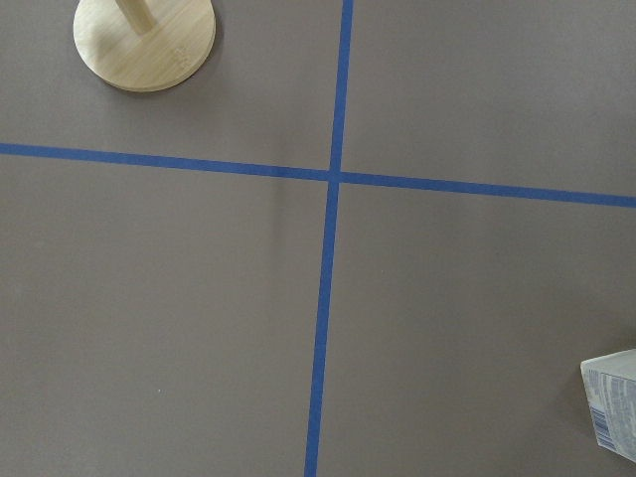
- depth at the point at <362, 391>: 38.7cm
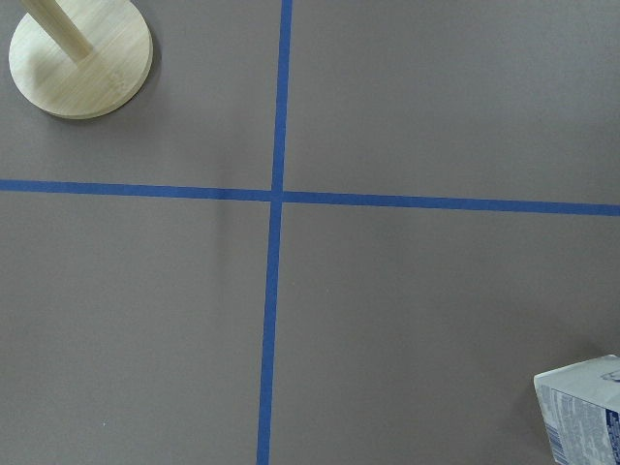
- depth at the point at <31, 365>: 37.6cm
